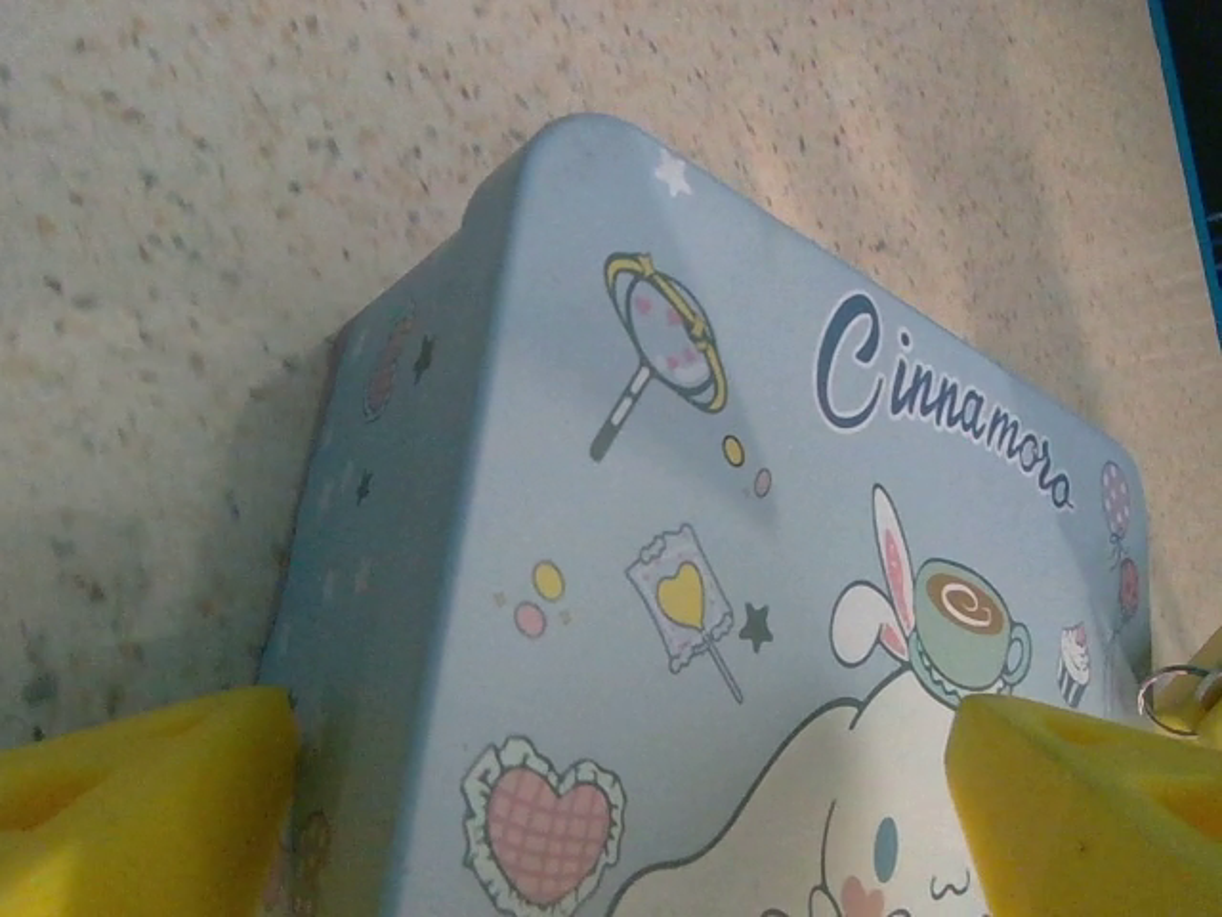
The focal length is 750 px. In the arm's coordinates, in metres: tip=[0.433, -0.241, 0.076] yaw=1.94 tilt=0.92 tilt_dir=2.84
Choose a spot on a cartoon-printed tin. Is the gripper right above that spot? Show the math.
Cartoon-printed tin: pixel (676, 530)
Spot straight below the gripper: (621, 730)
Offset right in the picture ≈ -0.004 m
Offset up in the picture ≈ 0.024 m
Picture right, in the arm's axes = (cos(yaw), sin(yaw)) = (cos(1.94), sin(1.94)) = (-0.361, 0.933)
Picture up, in the arm's axes = (-sin(yaw), cos(yaw)) = (-0.933, -0.361)
Move = offset right * picture right + offset up * picture up = -0.004 * (-0.361, 0.933) + 0.024 * (-0.933, -0.361) = (-0.021, -0.012) m
Target = tip + move = (0.433, -0.241) + (-0.021, -0.012) = (0.412, -0.253) m
Length of the move = sqrt((-0.021)^2 + (-0.012)^2) = 0.024 m
Lined up (within 0.02 m)? 0.024 >= 0.02, so no
